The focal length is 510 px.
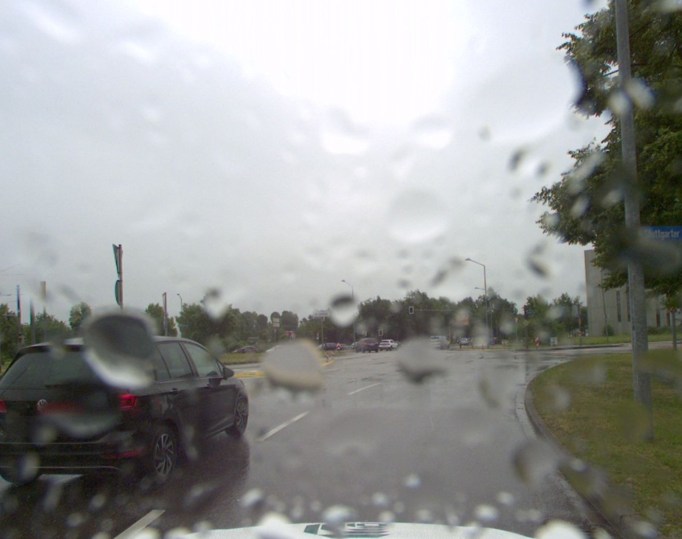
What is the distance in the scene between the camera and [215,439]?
6975 millimetres

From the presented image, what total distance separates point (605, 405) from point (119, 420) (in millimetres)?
8376

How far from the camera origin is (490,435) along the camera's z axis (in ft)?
23.8

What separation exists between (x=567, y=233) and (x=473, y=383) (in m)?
58.0

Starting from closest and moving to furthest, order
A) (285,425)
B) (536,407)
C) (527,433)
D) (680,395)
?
1. (527,433)
2. (285,425)
3. (536,407)
4. (680,395)

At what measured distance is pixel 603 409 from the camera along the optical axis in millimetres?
8751

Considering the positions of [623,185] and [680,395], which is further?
[680,395]

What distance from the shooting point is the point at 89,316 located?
78678 mm

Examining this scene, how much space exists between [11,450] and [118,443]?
2.96 feet

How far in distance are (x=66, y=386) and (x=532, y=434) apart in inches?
243

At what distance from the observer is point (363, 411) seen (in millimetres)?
10029

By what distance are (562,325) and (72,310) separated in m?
70.2

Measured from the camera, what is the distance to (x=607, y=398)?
33.9 ft

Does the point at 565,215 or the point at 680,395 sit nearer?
the point at 680,395

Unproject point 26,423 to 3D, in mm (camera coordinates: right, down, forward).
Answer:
(-2785, 1350, 4340)

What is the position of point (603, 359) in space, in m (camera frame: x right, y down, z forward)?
(11.43, 3.97, 21.85)

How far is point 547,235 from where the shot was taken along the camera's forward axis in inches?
520

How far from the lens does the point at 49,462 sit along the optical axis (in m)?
4.21

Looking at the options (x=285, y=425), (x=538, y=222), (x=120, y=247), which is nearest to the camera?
(x=285, y=425)

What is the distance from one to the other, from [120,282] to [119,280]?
8 centimetres

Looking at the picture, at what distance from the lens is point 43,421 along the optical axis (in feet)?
13.2

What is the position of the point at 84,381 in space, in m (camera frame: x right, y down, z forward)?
(-2.33, 1.02, 4.51)

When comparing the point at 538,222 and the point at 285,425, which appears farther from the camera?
the point at 538,222
